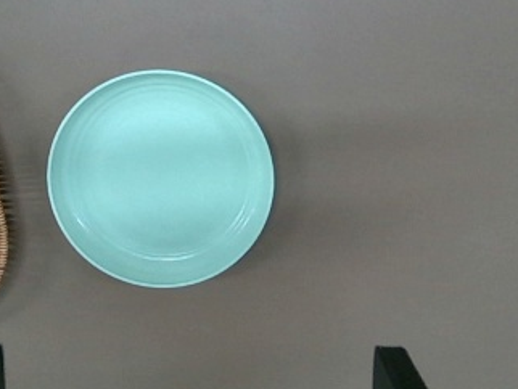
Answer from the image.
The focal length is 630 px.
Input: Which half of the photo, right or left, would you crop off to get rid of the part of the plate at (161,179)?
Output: left
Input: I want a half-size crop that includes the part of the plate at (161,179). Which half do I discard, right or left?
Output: right
